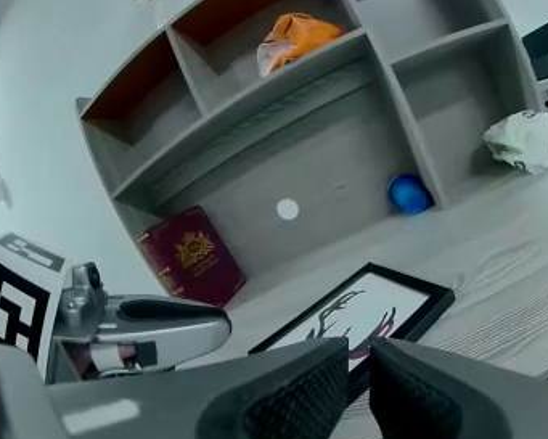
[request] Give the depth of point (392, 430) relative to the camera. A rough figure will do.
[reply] That's 73 millimetres.
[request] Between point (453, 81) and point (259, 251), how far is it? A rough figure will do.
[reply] roughly 609 millimetres
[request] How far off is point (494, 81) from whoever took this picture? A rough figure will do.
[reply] Its depth is about 336 millimetres.
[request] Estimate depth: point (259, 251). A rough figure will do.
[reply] It's 626 millimetres away.
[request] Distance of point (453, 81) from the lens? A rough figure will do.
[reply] 380 millimetres, roughly.
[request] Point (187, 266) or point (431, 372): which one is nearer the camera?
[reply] Point (431, 372) is closer to the camera.
